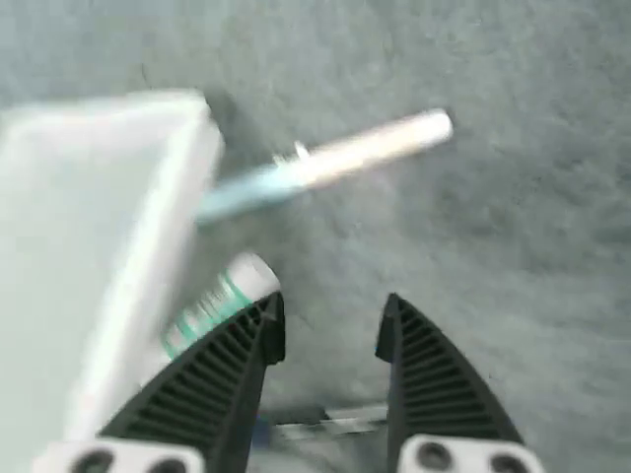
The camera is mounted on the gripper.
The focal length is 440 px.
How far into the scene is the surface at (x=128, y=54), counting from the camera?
27.9 cm
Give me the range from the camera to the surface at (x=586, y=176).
18.0 cm
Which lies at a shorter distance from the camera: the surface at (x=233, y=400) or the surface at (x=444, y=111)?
the surface at (x=233, y=400)
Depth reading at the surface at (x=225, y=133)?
23.4 cm
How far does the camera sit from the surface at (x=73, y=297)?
24.6 cm
